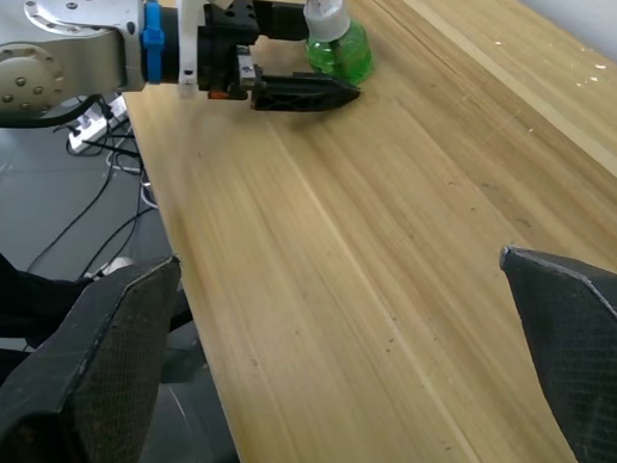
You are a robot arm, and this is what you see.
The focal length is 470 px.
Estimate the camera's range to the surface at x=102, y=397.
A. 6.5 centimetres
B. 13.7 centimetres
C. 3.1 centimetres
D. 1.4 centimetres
A
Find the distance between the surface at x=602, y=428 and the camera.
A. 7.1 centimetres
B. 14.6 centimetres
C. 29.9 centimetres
A
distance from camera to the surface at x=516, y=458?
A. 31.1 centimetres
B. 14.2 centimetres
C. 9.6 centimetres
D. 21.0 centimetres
D
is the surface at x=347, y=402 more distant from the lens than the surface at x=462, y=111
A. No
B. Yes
A
